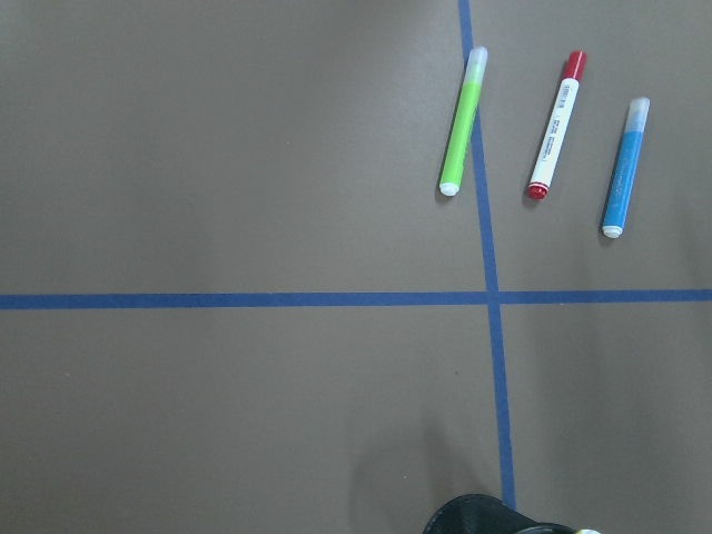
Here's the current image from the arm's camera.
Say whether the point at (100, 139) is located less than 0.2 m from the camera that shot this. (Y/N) N
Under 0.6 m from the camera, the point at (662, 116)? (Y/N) Y
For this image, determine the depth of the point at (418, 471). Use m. 0.361
